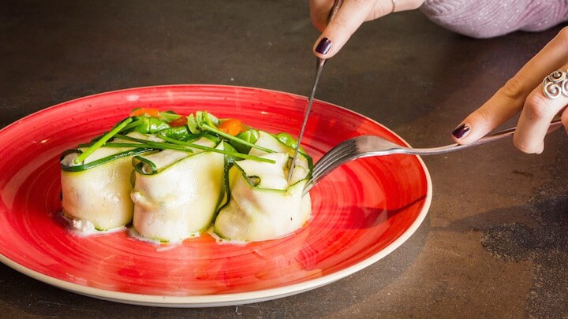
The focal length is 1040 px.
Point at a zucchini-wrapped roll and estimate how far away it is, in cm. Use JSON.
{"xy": [265, 195], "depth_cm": 63.6}
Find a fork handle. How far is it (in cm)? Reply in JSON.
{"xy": [472, 144], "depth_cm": 64.5}
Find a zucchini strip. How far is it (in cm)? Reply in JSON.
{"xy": [103, 160], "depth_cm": 64.1}
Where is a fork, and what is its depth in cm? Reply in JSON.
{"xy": [386, 150], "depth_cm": 65.4}
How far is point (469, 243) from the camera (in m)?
0.659
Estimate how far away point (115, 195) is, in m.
0.648
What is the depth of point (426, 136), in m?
0.803
